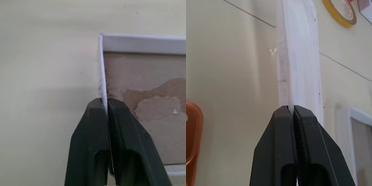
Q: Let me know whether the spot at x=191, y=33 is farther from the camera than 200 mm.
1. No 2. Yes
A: 1. No
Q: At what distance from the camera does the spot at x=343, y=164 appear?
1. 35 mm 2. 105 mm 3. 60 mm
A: 3. 60 mm
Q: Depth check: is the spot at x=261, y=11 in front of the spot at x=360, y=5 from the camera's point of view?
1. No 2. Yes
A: 2. Yes
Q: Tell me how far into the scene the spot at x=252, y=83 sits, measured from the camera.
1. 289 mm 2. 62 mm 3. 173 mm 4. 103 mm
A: 3. 173 mm
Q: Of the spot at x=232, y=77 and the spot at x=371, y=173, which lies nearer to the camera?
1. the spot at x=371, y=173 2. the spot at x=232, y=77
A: 2. the spot at x=232, y=77
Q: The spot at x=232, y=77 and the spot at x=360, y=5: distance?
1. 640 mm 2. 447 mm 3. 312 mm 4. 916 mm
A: 2. 447 mm
